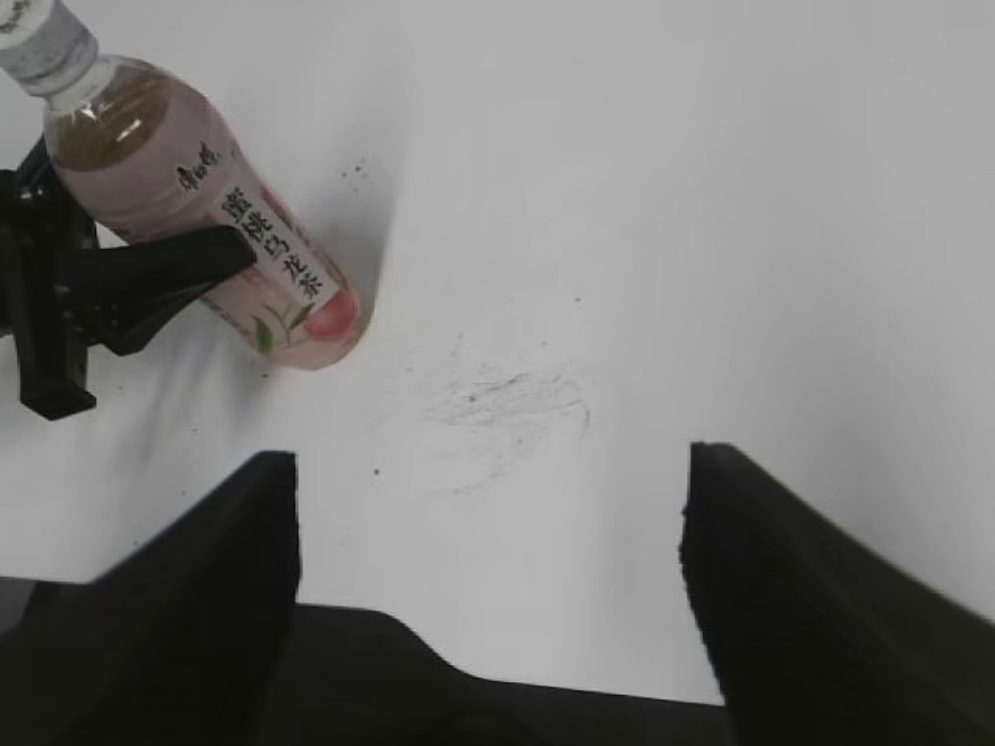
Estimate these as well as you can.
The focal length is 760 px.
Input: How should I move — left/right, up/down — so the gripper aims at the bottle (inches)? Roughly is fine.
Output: Left by 5 in / up by 1 in.
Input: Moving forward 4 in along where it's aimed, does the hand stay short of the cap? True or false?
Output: True.
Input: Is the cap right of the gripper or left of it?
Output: Left.
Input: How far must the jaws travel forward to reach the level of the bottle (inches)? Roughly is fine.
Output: Around 7 in.
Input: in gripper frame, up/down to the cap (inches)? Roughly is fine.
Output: Up by 2 in.
